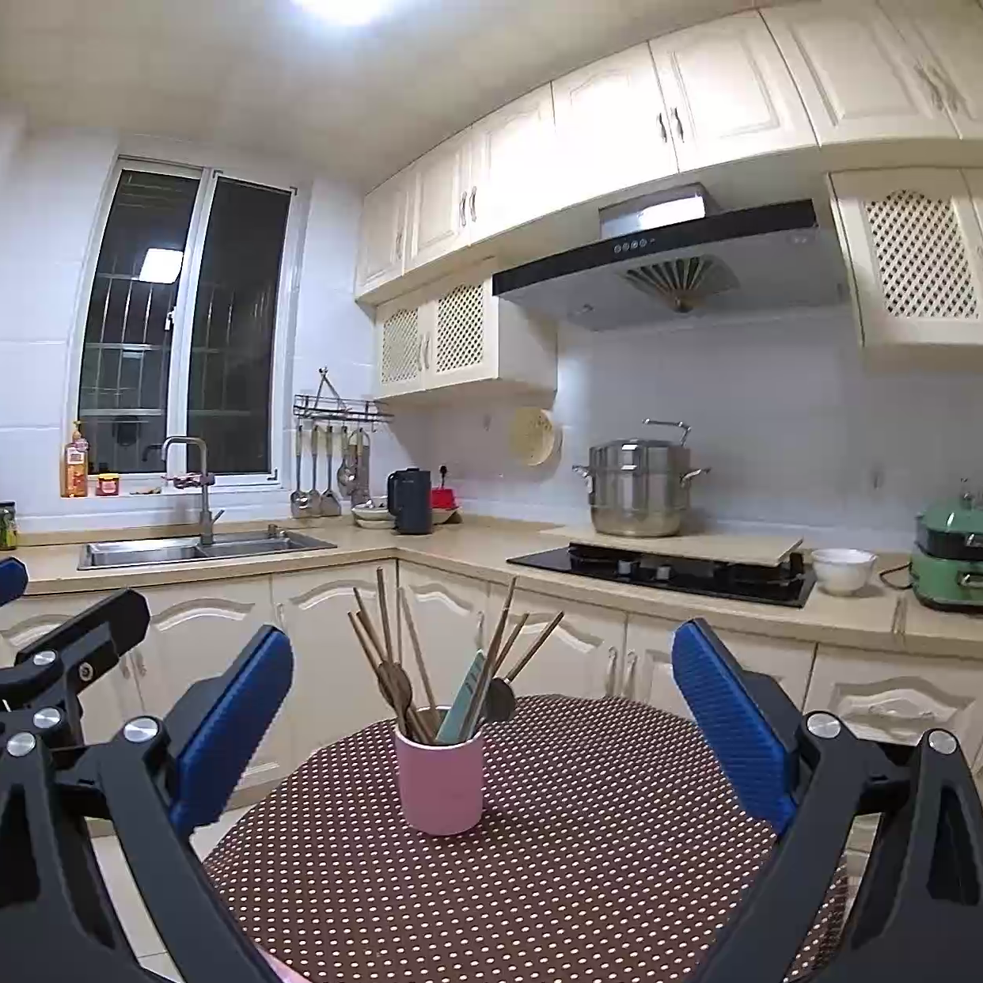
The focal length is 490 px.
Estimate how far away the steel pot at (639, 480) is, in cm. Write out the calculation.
Real size ≈ 27.9 cm
Edge pixels: (590, 508), (691, 463)
Size in the image = √((691 − 590)² + (508 − 463)²) = 111 px
Distance = focal length × real size ÷ size in the image = 490 × 27.9 ÷ 111 = 123.2 cm
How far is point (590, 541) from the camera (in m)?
1.132
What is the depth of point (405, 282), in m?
1.744
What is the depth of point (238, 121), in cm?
128.6
